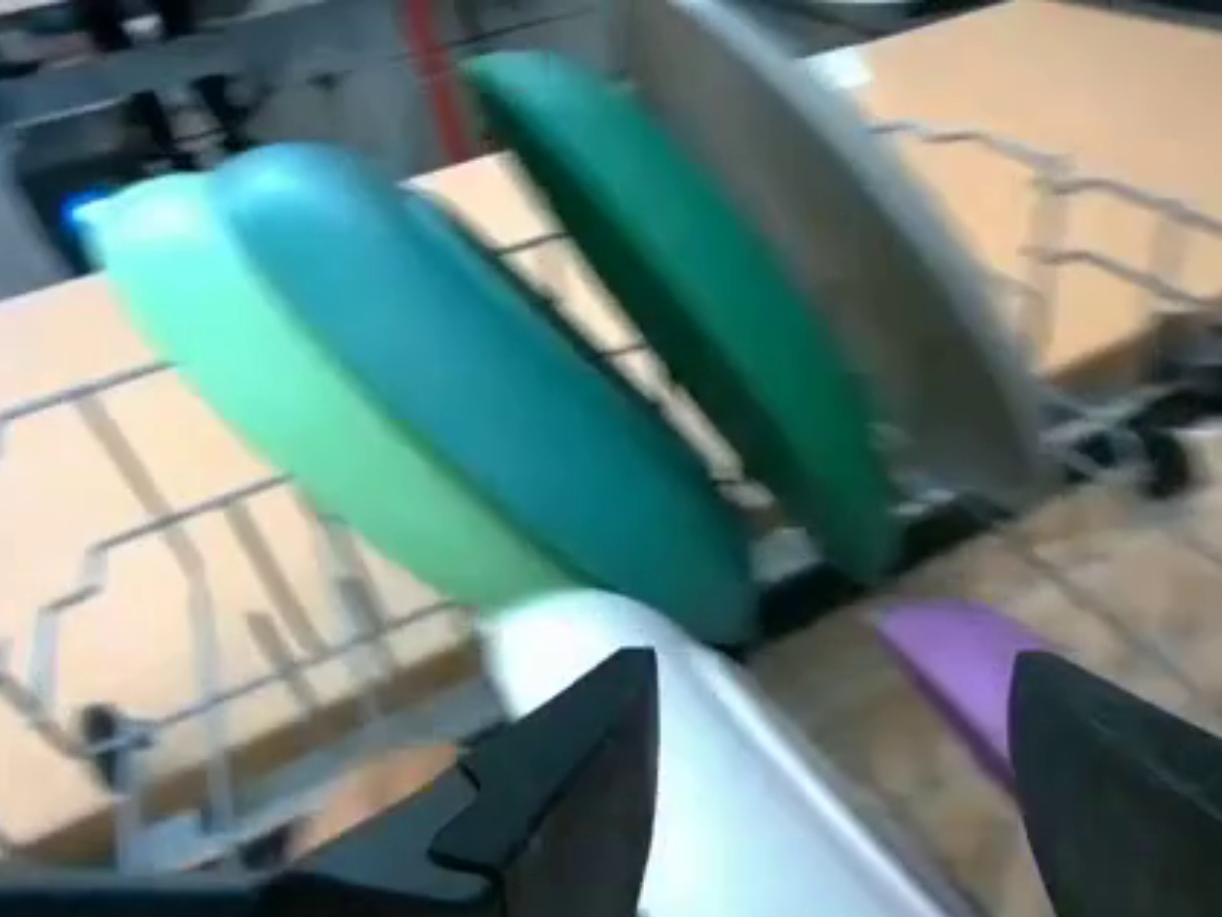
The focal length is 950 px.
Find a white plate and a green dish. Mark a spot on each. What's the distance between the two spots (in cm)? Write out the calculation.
White plate: at (781, 141), depth: about 29.2 cm
Green dish: at (691, 272), depth: about 26.4 cm
Offset in the image plane: about 5.6 cm
Depth offset = 29.2 - 26.4 = 2.8 cm
Straight-line distance = sqrt(offset in the image plane^2 + depth offset^2) = sqrt(5.6^2 + 2.8^2) = 6.3 cm
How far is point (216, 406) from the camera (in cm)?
23.5
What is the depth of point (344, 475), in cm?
23.6
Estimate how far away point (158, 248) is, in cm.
25.1
